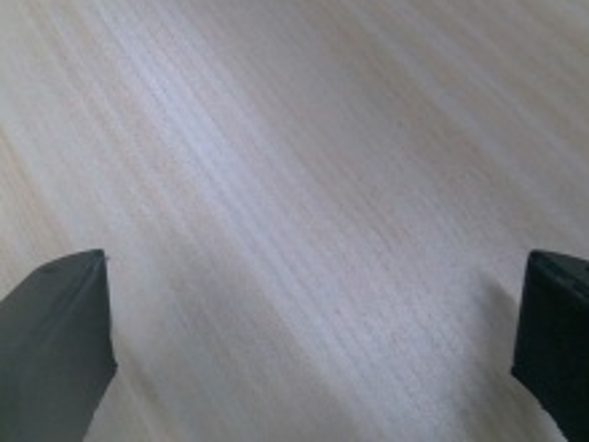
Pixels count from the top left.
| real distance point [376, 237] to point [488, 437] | 4 cm. |
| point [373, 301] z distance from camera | 11 cm. |
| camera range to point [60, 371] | 7 cm. |
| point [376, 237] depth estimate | 12 cm. |
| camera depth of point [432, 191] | 12 cm. |
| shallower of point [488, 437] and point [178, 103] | Point [488, 437]. |
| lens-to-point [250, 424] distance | 10 cm. |
